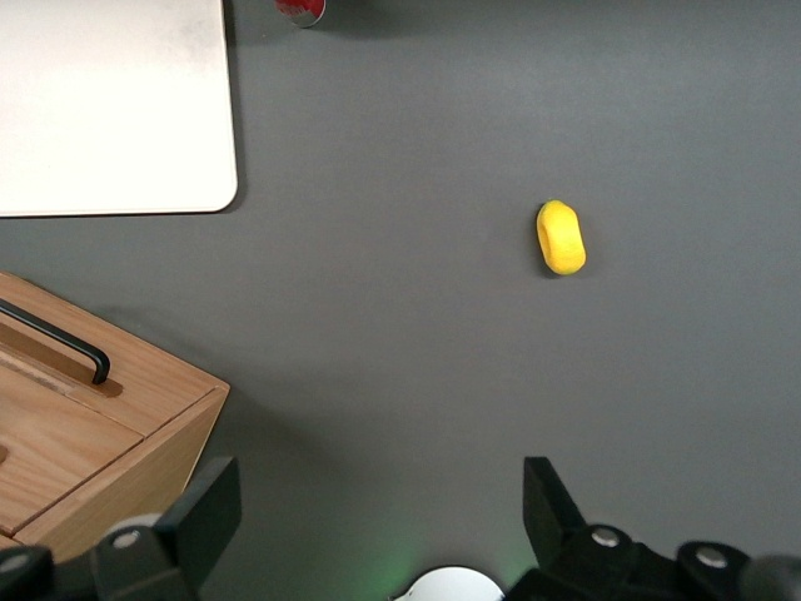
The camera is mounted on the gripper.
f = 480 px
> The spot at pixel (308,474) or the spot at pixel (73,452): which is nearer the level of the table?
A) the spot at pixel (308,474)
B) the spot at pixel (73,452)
A) the spot at pixel (308,474)
